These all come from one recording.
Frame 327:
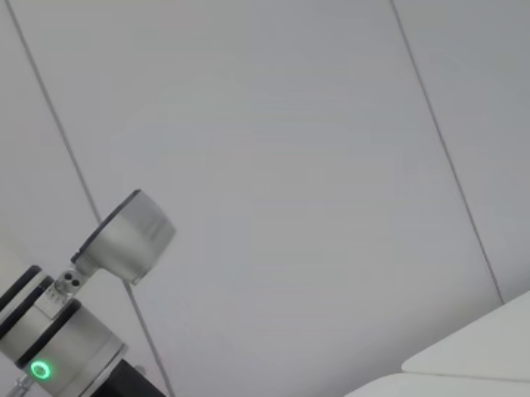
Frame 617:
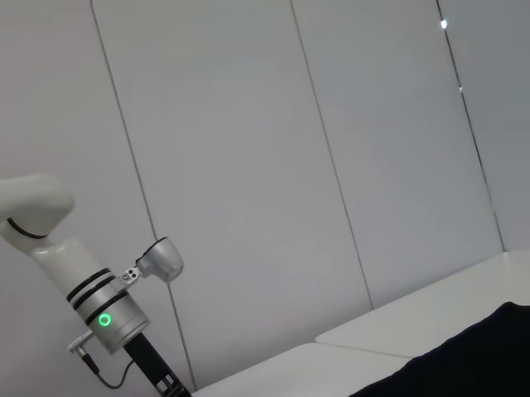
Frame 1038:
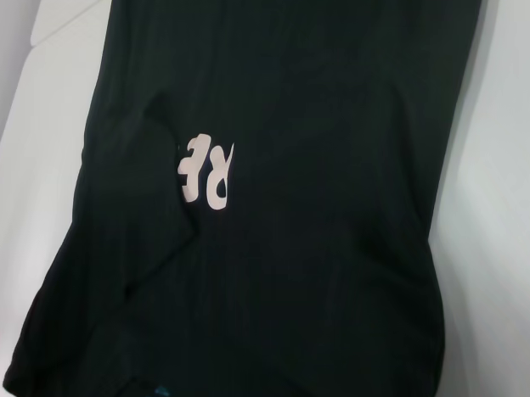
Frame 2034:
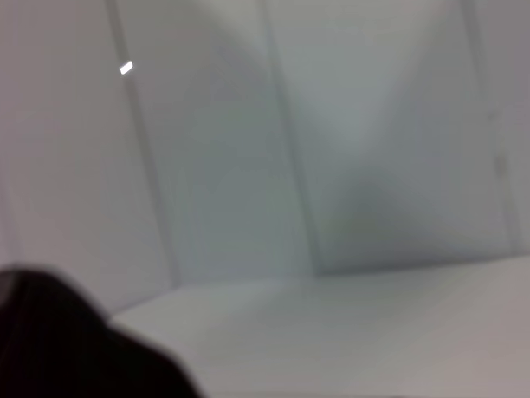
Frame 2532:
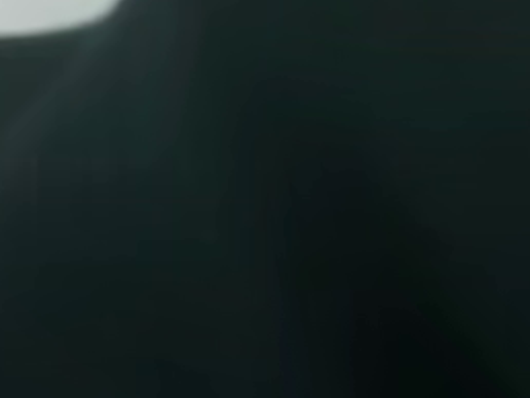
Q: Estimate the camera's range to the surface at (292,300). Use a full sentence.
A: The camera sees the surface at (292,300) at a depth of 10.7 in.
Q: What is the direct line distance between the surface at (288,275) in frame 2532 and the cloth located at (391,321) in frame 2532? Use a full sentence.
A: From the surface at (288,275) in frame 2532 to the cloth located at (391,321) in frame 2532 it is 1.1 in.
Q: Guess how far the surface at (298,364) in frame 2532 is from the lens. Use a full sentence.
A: The distance between the lens and the surface at (298,364) in frame 2532 is 10.5 in.
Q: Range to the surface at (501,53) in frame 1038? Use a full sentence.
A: From the lens, the surface at (501,53) in frame 1038 is about 9.4 in away.
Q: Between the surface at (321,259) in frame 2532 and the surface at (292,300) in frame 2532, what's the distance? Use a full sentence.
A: From the surface at (321,259) in frame 2532 to the surface at (292,300) in frame 2532 it is 0.4 in.
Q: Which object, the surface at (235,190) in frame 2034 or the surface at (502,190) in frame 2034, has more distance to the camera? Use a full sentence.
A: Between the surface at (235,190) in frame 2034 and the surface at (502,190) in frame 2034, the object deeper in the scene is the surface at (235,190) in frame 2034.
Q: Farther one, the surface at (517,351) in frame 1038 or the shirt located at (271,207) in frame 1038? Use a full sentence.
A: Checking the surface at (517,351) in frame 1038 against the shirt located at (271,207) in frame 1038, the farther from the camera turns out to be the shirt located at (271,207) in frame 1038.
